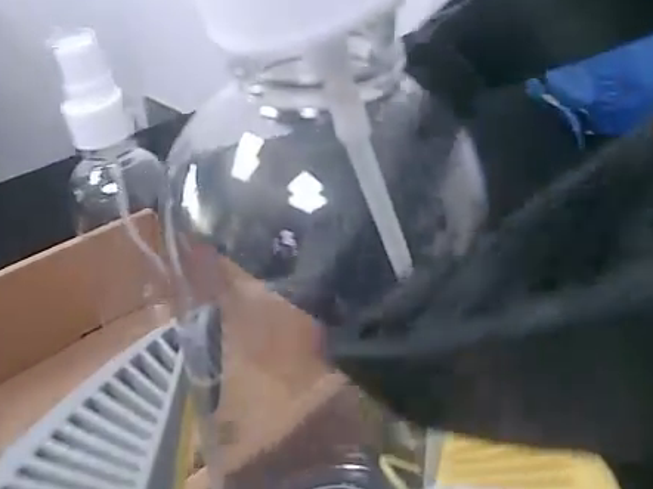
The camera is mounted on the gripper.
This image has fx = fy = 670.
- Find the distance between the spot at column 19, row 402 and the camera.
- 29.4 centimetres
- At what distance from the camera does the spot at column 127, row 180 appear?
- 27.0 centimetres
- Depth of the spot at column 342, row 152 from the viewer?
- 8.3 centimetres
- How long would a straight line from the spot at column 247, row 142 to the spot at column 220, row 142 be?
- 0.5 centimetres
- Looking at this photo, what's the depth of the spot at column 247, row 142?
- 8.6 centimetres
- Tell me the distance from the viewpoint to the spot at column 220, row 142.
- 9.0 centimetres
- From this vantage point, how far off is the spot at column 81, row 438?
- 9.1 centimetres
- Straight-line distance, the spot at column 19, row 402 to the spot at column 342, row 152?
- 26.4 centimetres
